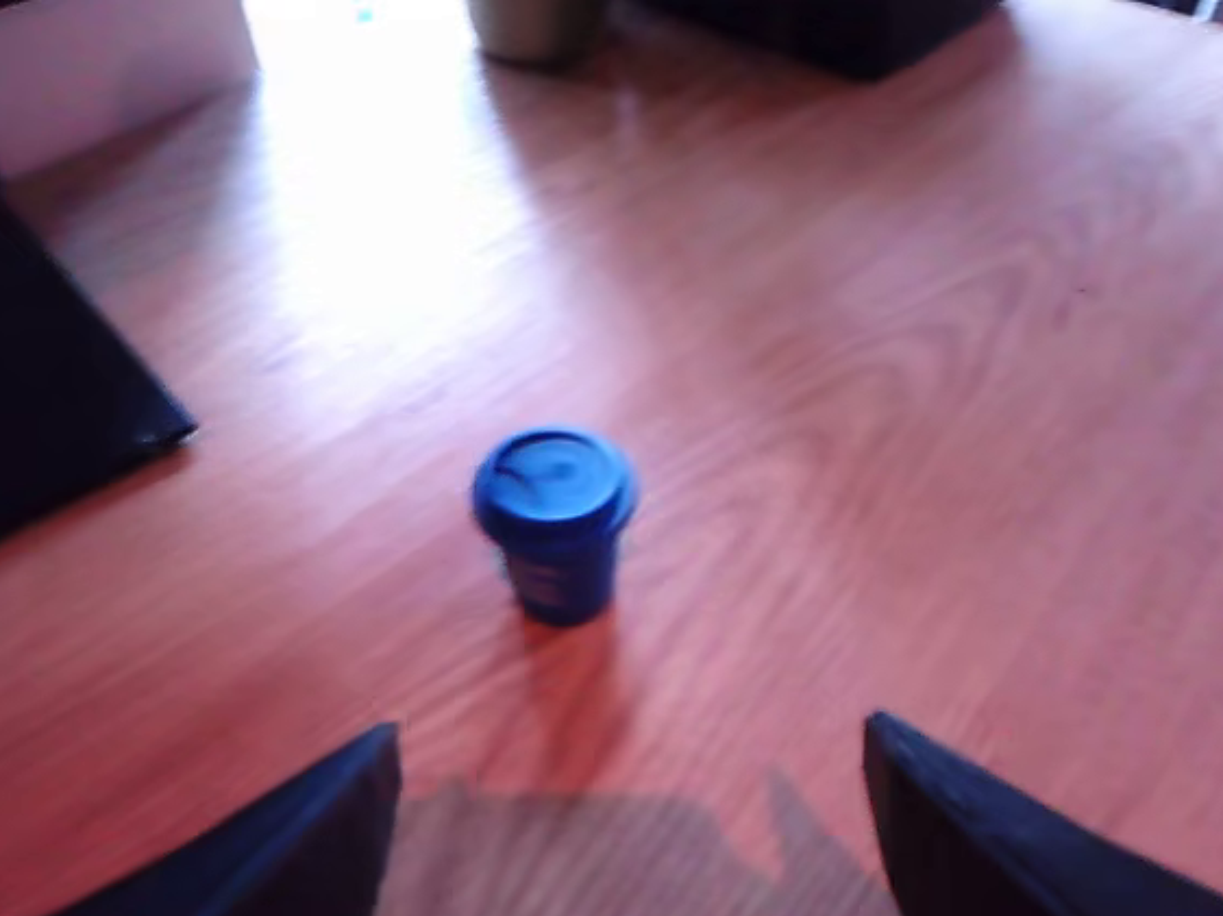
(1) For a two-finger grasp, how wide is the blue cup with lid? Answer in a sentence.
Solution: It's about 1.3 inches across.
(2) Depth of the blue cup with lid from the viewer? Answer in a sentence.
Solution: It's about 8.1 inches away.
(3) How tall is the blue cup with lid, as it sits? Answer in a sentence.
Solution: It stands 1.7 inches high.
